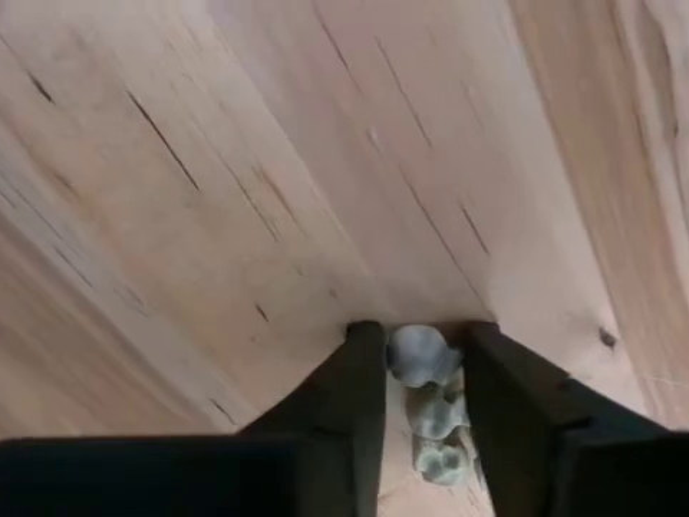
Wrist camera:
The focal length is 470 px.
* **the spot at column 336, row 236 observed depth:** 0.087 meters.
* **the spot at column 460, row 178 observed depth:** 0.081 meters.
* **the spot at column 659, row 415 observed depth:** 0.107 meters.
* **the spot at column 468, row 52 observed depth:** 0.071 meters.
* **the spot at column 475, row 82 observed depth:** 0.073 meters.
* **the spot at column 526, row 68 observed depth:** 0.071 meters.
